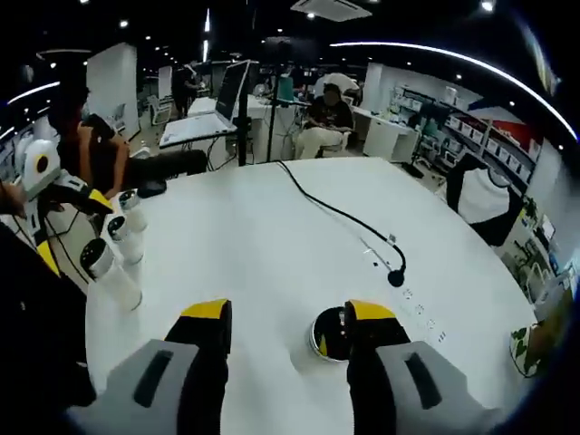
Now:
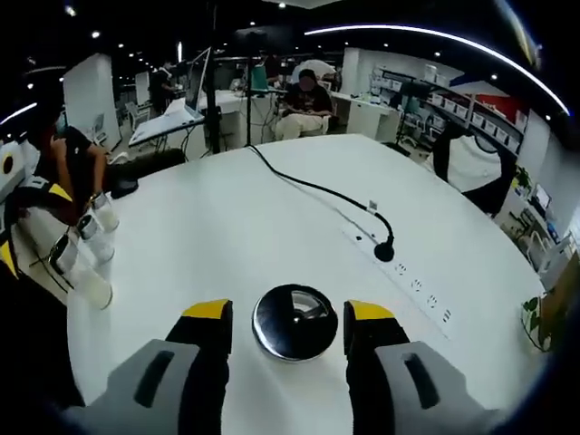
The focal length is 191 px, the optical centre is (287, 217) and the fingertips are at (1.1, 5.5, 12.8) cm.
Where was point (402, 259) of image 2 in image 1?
[410, 285]
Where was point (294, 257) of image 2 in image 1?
[319, 277]
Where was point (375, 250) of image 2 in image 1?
[388, 276]
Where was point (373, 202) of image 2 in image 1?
[393, 235]
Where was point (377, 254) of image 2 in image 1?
[390, 279]
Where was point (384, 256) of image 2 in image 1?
[396, 282]
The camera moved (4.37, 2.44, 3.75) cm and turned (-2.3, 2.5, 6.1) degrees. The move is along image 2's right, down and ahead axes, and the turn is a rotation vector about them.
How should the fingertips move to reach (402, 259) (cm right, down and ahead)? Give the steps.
Same point in image 1: (410, 285)
Lens distortion: too large to triangulate
Depth by eye ~ 28.8 cm
Right of the camera ~ 20.5 cm
Down from the camera ~ 7.5 cm
Offset = (right, down, depth) - fingertips = (20.5, 7.5, 28.8) - (1.1, 5.5, 12.8) = (19.4, 2.0, 16.0) cm
Would the fingertips close on that exact spot? no
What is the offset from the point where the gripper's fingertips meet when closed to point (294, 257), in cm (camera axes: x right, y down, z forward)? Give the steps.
Same point in image 1: (319, 277)
Lens distortion: too large to triangulate
Depth by eye ~ 28.8 cm
Right of the camera ~ 1.2 cm
Down from the camera ~ 6.2 cm
Offset = (right, down, depth) - fingertips = (1.2, 6.2, 28.8) - (1.1, 5.5, 12.8) = (0.1, 0.7, 16.0) cm
Would the fingertips close on that exact spot? no
